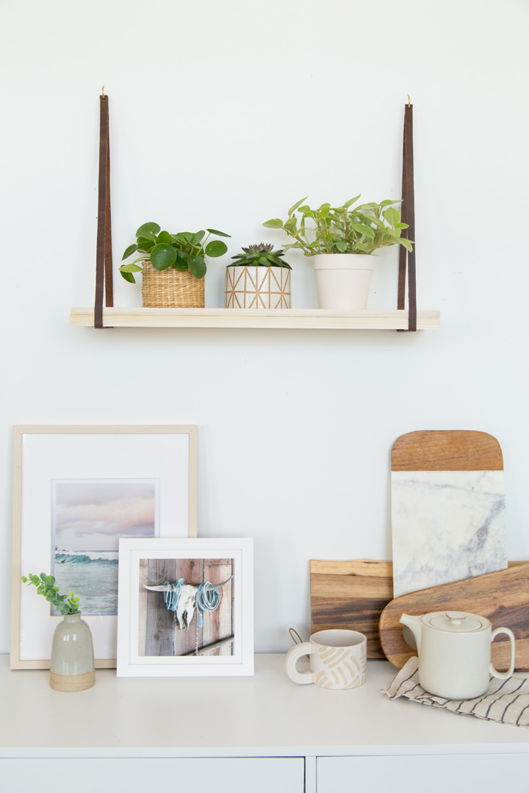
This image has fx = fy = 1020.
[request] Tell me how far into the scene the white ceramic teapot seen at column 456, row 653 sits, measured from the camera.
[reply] Around 151.3 centimetres
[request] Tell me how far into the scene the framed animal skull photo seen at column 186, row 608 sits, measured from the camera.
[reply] Around 164.3 centimetres
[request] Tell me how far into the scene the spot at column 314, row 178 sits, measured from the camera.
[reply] Around 169.2 centimetres
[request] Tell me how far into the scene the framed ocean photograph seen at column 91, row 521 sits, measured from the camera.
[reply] Around 167.4 centimetres
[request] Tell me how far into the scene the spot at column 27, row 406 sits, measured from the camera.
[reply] Around 169.3 centimetres
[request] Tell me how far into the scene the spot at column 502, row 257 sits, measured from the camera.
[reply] Around 171.2 centimetres
